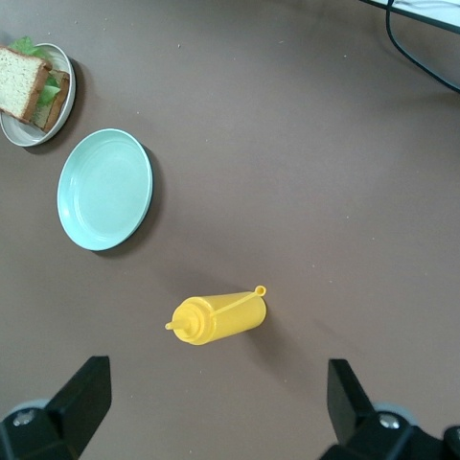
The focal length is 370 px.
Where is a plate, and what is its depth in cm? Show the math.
Location: (104, 191)
Edges: (104, 129), (104, 249)
Apparent size = 249 - 129 = 120 px
Physical size ≈ 19.7 cm
Depth = focal length × physical size / apparent size = 370 × 19.7 / 120 = 60.7 cm
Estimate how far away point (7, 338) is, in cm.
68.8
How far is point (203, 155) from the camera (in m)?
0.549
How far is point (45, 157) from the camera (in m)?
0.695
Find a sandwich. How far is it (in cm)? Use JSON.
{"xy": [12, 79], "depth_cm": 64.5}
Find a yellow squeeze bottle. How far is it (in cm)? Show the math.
Location: (202, 320)
Edges: (213, 295), (220, 338)
Apparent size = √((220 - 213)² + (338 - 295)²) = 44 px
Physical size ≈ 4.5 cm
Depth = focal length × physical size / apparent size = 370 × 4.5 / 44 = 37.8 cm
